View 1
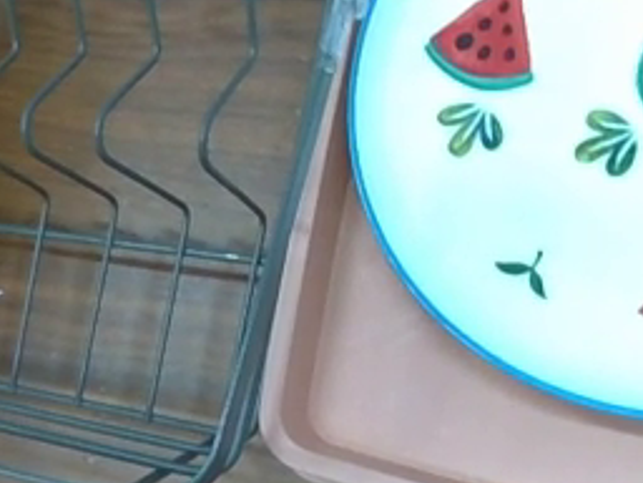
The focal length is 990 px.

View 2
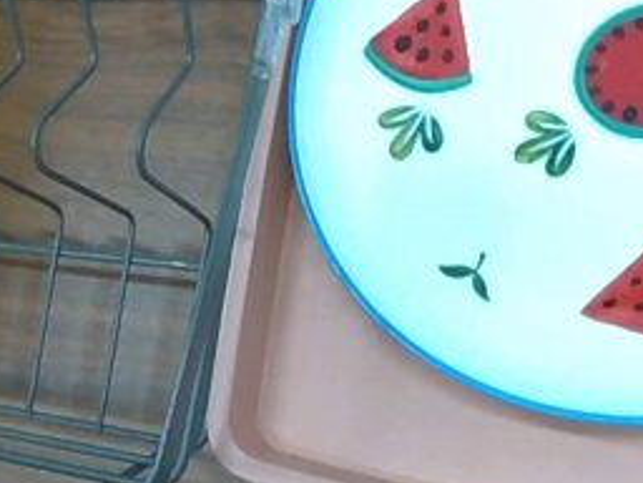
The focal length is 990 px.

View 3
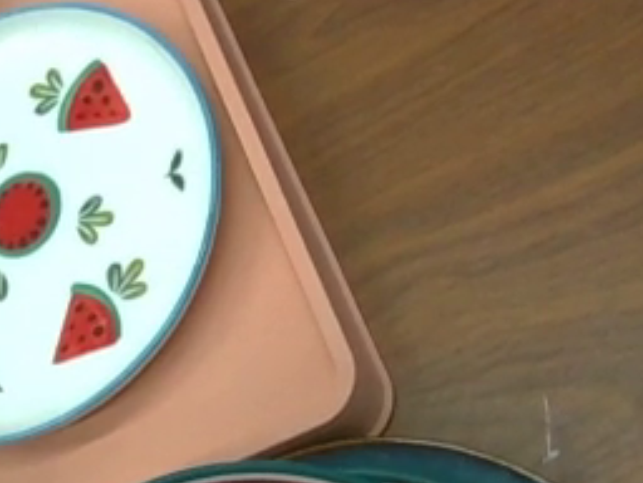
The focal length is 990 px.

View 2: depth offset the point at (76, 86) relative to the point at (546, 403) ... 10 cm
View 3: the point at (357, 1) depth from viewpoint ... 46 cm
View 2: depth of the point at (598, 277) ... 31 cm
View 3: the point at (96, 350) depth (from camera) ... 40 cm
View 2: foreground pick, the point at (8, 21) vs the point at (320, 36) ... the point at (320, 36)
